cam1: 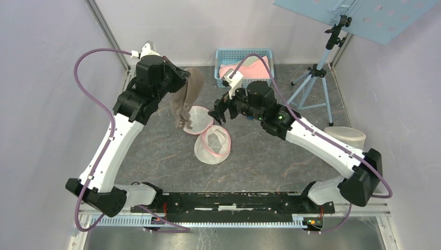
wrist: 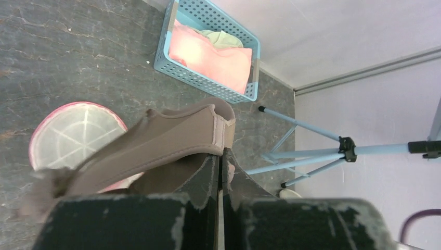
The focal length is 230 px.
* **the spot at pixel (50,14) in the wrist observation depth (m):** 0.410
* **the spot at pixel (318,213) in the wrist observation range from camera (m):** 0.032
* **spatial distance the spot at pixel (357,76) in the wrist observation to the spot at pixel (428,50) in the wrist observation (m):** 0.202
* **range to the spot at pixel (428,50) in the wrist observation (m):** 0.682
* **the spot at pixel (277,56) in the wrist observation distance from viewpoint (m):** 0.781
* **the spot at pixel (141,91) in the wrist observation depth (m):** 0.506
